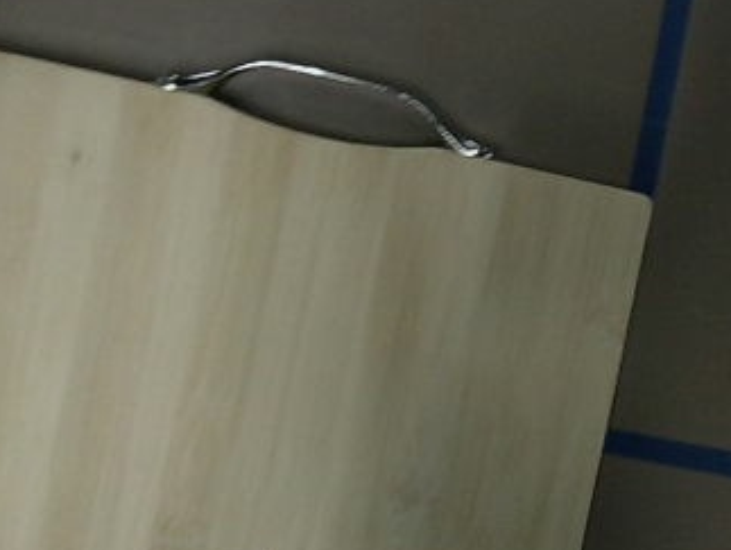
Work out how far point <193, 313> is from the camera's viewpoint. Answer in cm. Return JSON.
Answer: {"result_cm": 37.9}
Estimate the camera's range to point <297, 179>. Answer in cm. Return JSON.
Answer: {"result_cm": 37.3}
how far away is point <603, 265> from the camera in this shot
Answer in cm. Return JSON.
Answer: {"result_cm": 37.2}
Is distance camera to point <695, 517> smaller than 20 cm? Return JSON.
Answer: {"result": false}
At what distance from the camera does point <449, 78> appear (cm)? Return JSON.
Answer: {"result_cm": 37.4}
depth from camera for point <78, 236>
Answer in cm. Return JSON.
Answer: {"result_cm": 37.7}
